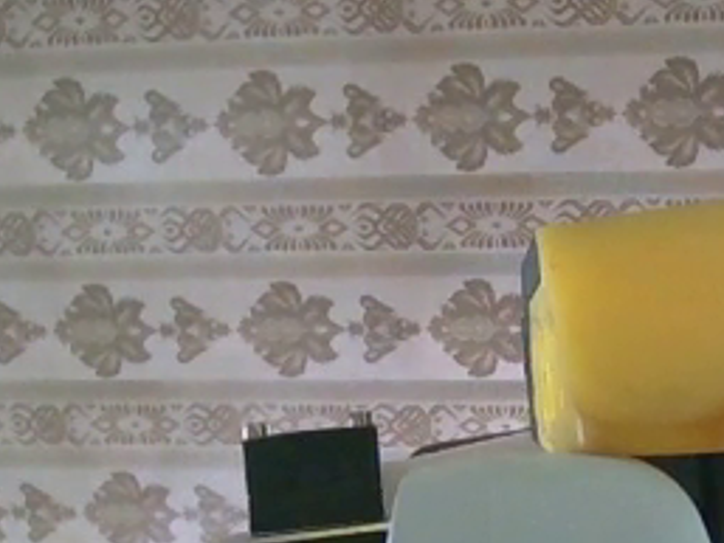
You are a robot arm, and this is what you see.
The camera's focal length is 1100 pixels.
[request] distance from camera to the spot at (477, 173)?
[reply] Roughly 72.0 cm from the viewpoint.
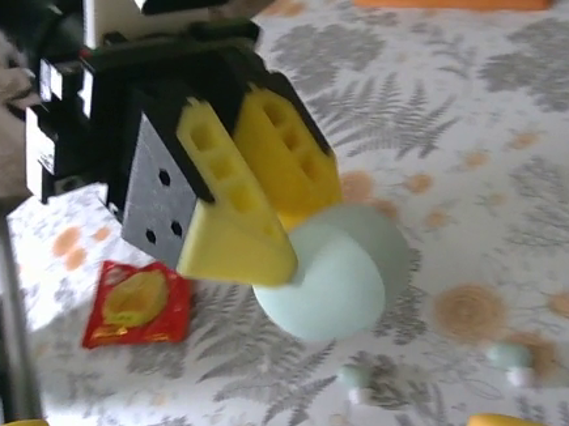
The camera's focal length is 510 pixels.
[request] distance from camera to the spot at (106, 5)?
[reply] Roughly 16.8 cm from the viewpoint.
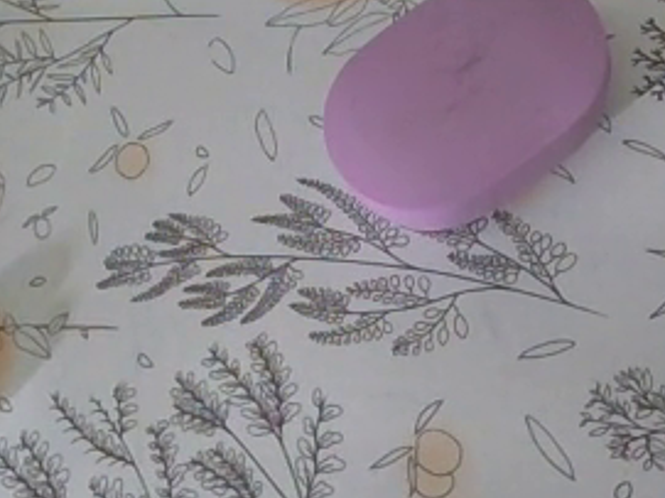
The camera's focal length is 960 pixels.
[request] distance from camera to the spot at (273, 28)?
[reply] Roughly 23.0 cm from the viewpoint.
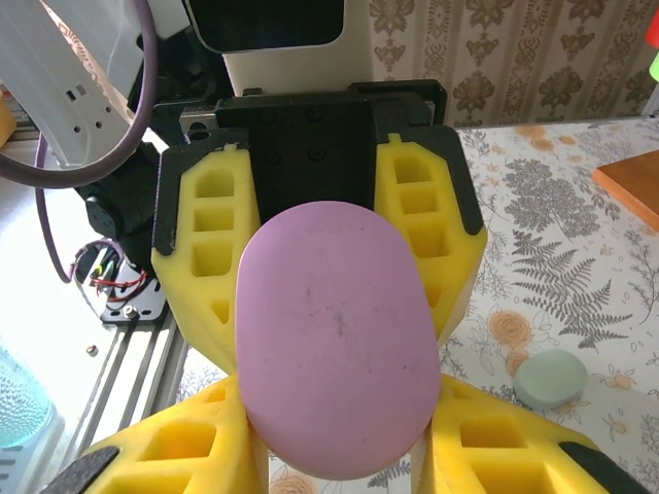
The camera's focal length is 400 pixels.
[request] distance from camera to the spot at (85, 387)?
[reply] Roughly 38.6 cm from the viewpoint.
